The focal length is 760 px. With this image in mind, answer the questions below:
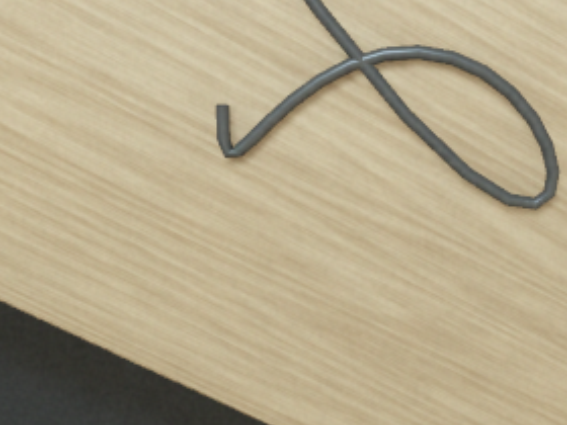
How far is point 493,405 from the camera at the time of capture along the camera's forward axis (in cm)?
33.2

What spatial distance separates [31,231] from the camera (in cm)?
34.1

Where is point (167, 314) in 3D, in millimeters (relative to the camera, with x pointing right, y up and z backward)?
(-51, -46, -342)

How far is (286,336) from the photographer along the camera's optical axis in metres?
0.337

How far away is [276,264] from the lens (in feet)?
1.080

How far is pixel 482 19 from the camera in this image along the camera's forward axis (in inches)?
11.52

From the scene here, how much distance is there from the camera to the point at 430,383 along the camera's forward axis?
1.093 ft

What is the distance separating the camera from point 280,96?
31.1 centimetres

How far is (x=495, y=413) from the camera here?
33.2 cm

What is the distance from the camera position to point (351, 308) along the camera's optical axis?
32.9cm
